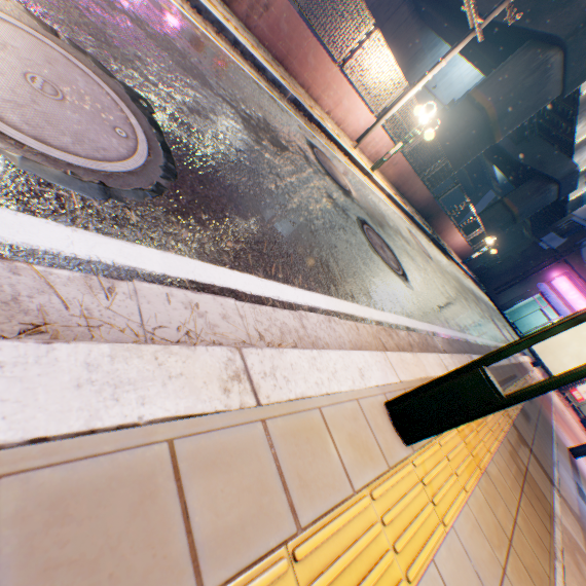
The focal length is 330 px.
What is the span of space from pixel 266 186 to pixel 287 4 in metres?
6.99

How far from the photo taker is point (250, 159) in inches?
127

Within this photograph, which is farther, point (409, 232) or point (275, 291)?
point (409, 232)

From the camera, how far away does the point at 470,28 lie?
926 cm

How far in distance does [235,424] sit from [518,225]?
64662 millimetres

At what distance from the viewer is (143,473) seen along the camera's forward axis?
715 mm

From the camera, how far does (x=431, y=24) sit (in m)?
19.5

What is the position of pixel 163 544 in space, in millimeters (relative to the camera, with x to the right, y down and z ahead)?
(-271, 527, 666)

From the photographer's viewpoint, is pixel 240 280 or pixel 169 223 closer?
pixel 169 223

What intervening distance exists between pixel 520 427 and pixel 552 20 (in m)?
17.6

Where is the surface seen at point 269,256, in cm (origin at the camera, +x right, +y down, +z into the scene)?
(-17, -26, 232)

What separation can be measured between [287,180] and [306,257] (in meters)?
1.37

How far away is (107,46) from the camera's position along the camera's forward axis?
7.64 ft

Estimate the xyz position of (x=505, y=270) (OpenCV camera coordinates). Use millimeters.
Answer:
(19271, -1983, 30886)

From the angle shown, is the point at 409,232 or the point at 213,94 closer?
the point at 213,94

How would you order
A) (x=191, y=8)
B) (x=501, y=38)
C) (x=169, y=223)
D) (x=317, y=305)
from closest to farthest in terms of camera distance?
(x=169, y=223) → (x=317, y=305) → (x=191, y=8) → (x=501, y=38)

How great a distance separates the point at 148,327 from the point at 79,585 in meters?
0.77

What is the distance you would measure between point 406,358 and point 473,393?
101 centimetres

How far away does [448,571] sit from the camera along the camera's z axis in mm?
1365

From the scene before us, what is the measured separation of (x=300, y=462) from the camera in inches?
43.1

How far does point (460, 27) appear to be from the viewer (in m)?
17.7

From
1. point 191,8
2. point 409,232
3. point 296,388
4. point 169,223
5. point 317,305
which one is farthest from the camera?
point 409,232

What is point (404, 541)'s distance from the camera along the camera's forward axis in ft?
4.08
